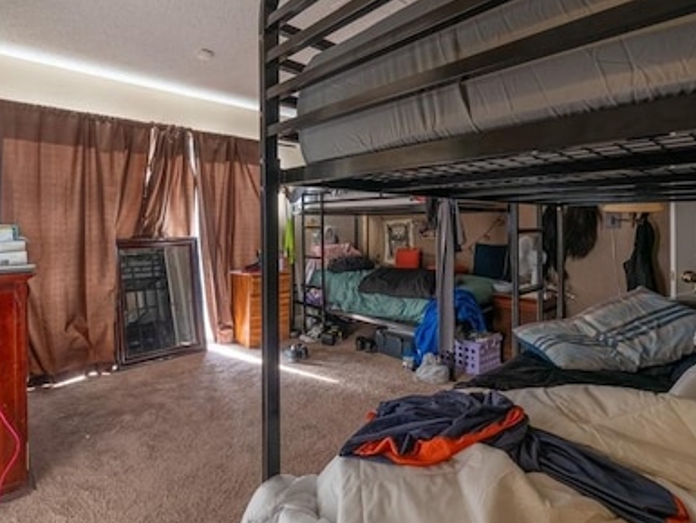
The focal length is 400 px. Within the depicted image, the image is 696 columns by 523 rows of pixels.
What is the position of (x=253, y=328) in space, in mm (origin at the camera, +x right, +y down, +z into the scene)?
(-941, 628, 3973)

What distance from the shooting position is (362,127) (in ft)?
3.29

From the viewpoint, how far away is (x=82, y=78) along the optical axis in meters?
3.13

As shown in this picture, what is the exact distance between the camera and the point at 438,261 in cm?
305

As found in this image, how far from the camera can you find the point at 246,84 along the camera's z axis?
3.46 metres

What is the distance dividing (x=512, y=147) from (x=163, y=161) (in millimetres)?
3522

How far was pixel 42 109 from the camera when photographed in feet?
9.49

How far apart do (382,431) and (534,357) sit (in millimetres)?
1207

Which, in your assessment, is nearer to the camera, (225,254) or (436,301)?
(436,301)

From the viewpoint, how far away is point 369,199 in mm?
3820

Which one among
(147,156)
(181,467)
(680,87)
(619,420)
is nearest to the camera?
(680,87)

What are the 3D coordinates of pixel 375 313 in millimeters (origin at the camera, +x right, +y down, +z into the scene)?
(246, 475, 3940)

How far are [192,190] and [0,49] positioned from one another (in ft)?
5.73

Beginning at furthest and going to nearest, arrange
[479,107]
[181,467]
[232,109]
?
[232,109]
[181,467]
[479,107]

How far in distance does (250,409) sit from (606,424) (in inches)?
85.0

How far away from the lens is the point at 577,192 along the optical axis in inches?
79.3

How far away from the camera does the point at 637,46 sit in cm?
62

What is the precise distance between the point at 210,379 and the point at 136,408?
605mm

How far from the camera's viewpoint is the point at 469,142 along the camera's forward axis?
83 centimetres

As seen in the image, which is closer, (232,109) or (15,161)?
(15,161)

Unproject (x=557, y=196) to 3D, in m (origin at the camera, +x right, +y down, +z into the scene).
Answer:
(1.16, -0.38, 2.25)

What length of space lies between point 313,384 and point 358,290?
49.2 inches

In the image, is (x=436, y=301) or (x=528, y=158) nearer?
(x=528, y=158)
